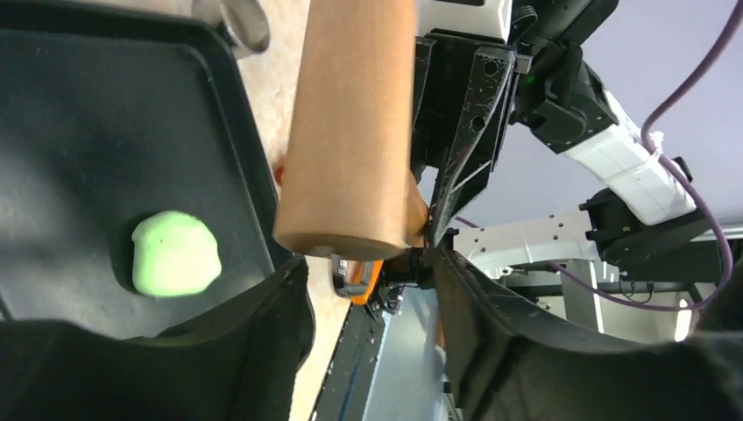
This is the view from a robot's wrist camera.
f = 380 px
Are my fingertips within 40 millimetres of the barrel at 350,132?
no
